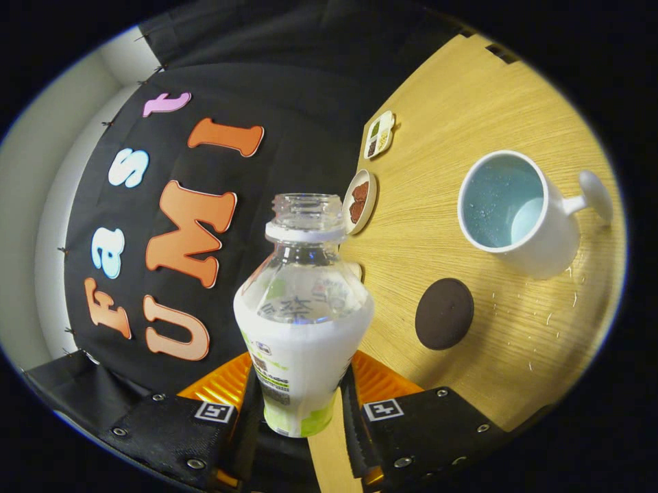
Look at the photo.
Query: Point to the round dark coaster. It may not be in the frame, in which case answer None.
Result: 444,313
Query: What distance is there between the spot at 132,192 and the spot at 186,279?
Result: Best guess: 19.3 in.
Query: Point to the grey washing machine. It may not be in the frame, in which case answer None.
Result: None
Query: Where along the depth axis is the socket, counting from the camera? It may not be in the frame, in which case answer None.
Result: None
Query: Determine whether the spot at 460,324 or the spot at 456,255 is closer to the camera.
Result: The spot at 460,324, it seems.
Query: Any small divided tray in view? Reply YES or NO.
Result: YES.
